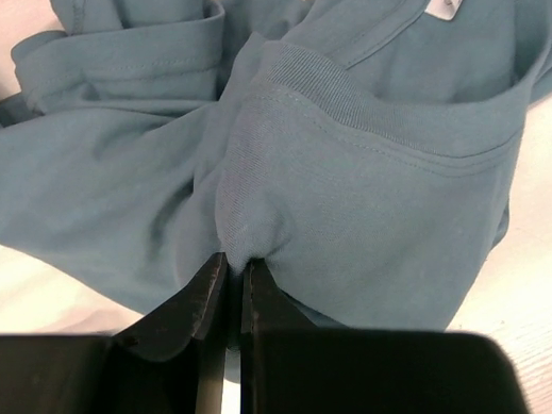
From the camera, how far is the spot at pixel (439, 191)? It's roughly 16.0 cm from the lens.
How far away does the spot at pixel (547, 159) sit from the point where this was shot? 25.1 cm.
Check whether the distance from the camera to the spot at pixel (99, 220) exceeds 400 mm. no
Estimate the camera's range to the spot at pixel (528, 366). The spot at pixel (528, 366) sits about 3.3 cm away.
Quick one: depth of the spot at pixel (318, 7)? Looks like 18.8 cm.
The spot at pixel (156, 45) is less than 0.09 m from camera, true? no
